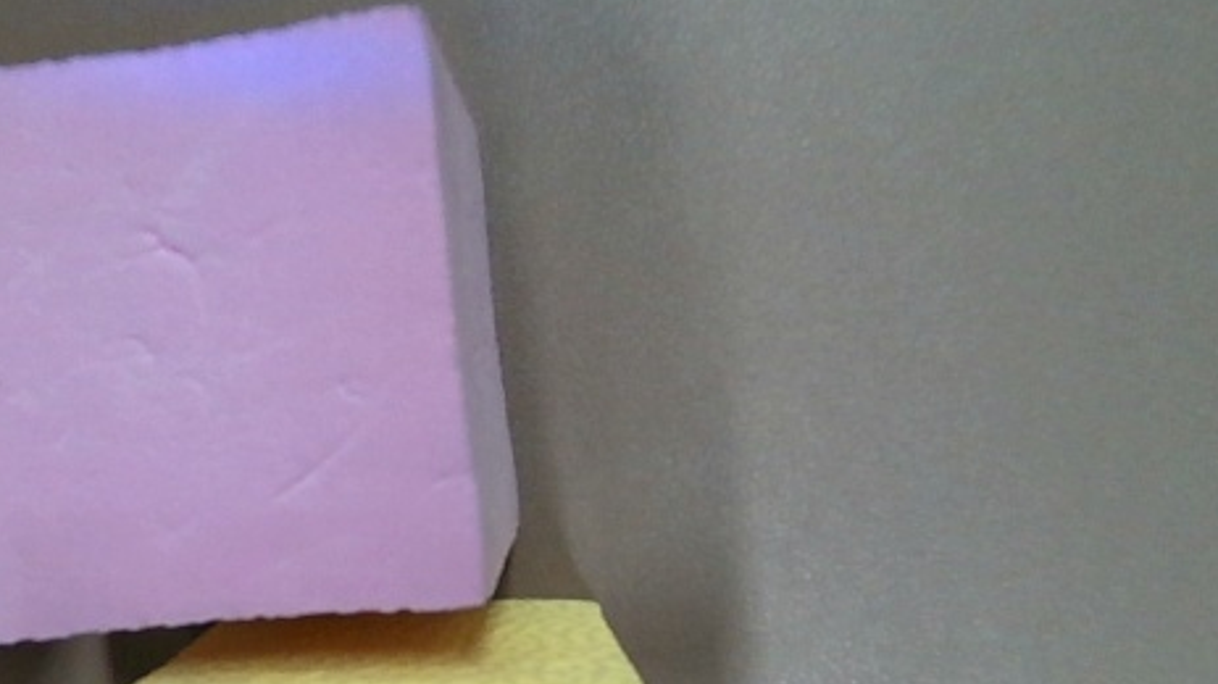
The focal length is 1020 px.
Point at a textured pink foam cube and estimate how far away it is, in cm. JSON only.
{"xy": [206, 280], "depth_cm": 10.8}
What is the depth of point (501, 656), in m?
0.120
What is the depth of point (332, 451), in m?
0.108
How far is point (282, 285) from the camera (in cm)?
10.7
